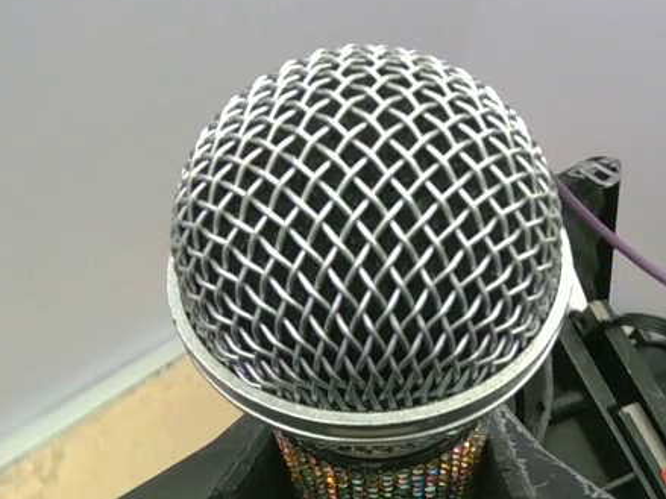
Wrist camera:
Which one's further back, the point at (531, 399) or the point at (530, 293)?
The point at (531, 399)
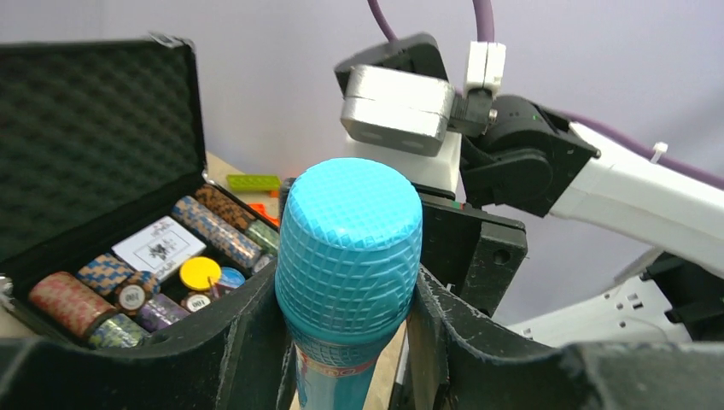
Which one's further back, the point at (584, 143) or the point at (46, 123)?
The point at (46, 123)
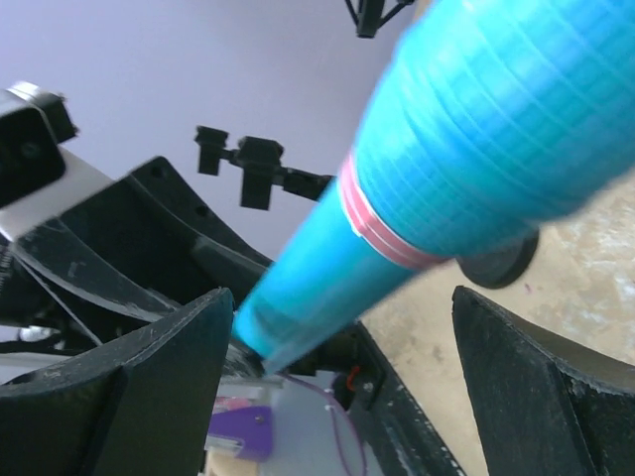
Which one's further back, the point at (116, 114) or the point at (632, 264)?
The point at (116, 114)
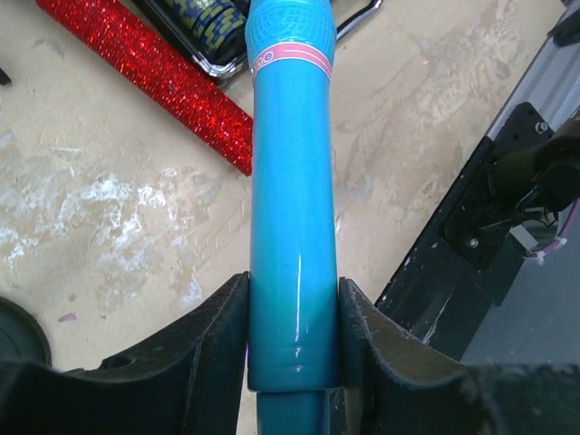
Which one's further back, the point at (173, 397) or the point at (191, 238)?
The point at (191, 238)
